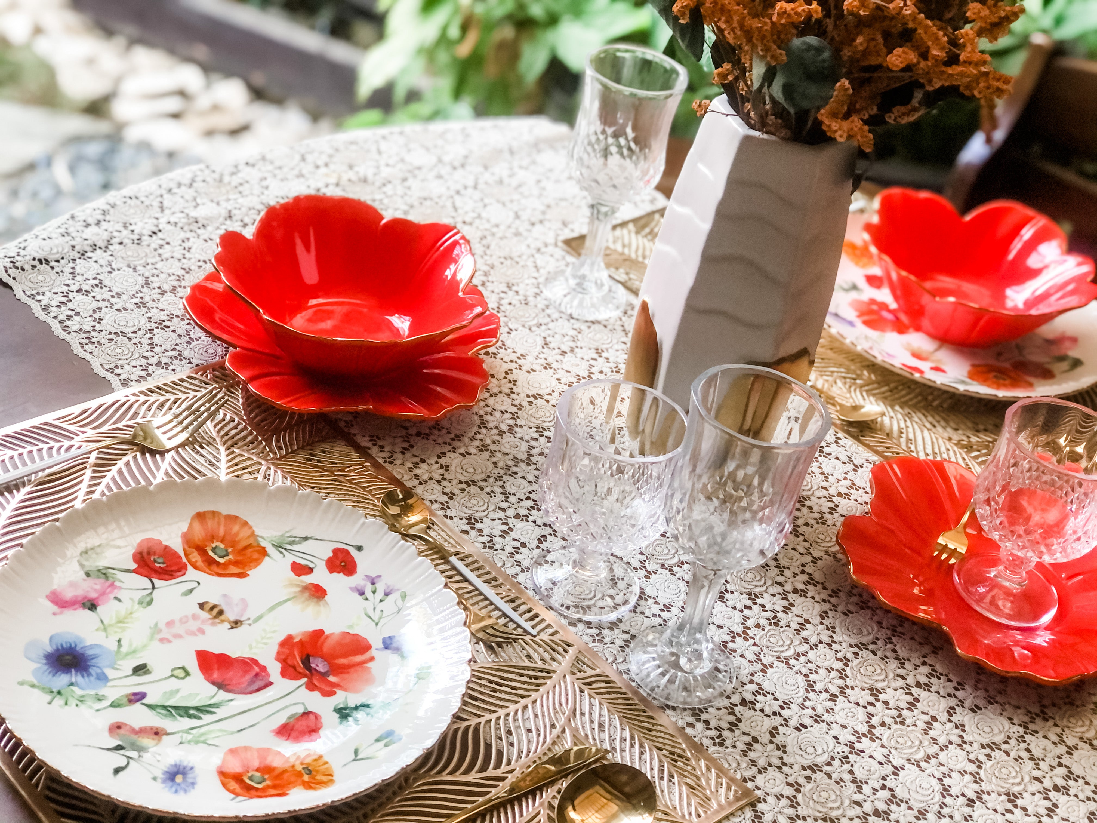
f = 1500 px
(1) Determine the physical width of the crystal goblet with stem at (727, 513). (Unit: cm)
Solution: Around 6.5 cm across.
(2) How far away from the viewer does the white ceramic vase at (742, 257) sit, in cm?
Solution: The white ceramic vase at (742, 257) sits about 86.3 cm away.
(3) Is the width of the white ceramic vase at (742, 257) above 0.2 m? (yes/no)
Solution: no
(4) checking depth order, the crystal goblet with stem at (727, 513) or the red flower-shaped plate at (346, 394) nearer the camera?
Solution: The crystal goblet with stem is nearer.
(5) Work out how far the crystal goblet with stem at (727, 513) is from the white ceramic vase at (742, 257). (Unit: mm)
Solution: Just about 171 mm.
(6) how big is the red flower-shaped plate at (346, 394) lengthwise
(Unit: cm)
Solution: It measures roughly 19.0 cm.
